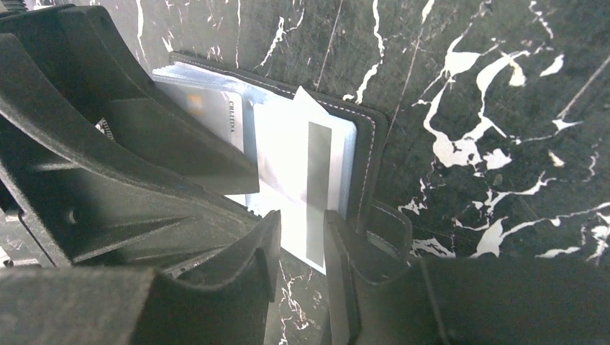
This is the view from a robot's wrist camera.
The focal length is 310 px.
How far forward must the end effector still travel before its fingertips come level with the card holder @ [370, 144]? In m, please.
0.011 meters.

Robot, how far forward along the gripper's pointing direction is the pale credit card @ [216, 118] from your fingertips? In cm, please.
5.1 centimeters.

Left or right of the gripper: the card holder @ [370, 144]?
Right.

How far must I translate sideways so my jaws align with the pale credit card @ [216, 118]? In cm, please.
4.6 centimeters to the left.

